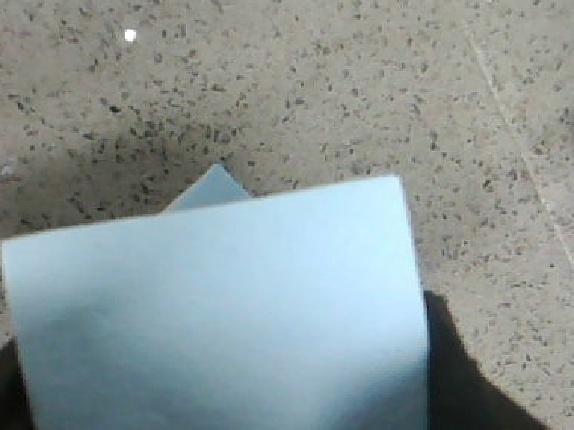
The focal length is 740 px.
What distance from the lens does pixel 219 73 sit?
229 millimetres

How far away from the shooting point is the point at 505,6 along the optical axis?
26.0 centimetres

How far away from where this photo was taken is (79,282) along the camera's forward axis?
0.098m

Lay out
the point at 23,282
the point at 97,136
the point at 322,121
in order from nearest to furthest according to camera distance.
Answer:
the point at 23,282 < the point at 97,136 < the point at 322,121

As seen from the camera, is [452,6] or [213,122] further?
[452,6]

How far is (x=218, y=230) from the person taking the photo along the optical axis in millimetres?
102

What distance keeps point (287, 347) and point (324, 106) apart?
0.145m

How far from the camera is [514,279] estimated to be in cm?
25.3

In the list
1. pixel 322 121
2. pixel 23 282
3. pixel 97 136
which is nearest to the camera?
pixel 23 282

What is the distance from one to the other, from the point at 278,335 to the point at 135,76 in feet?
0.457

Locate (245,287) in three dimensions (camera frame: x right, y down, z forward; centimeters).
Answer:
(-0.6, 1.0, 10.2)

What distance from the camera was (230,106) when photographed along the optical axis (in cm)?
22.9

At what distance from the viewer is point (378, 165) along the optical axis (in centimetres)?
24.2

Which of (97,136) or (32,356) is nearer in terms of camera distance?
(32,356)

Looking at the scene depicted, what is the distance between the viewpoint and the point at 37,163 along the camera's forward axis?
211mm

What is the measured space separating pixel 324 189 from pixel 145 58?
0.439 ft

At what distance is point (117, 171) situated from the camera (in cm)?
21.7

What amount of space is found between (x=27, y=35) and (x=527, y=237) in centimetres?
17.3

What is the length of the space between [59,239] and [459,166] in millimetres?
177

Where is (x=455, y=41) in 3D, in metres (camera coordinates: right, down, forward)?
(0.056, -0.058, 0.253)

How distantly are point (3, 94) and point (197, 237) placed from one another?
0.135 m

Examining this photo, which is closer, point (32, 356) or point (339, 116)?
point (32, 356)

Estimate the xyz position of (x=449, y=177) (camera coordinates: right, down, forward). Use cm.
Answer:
(5.4, -1.2, 24.9)
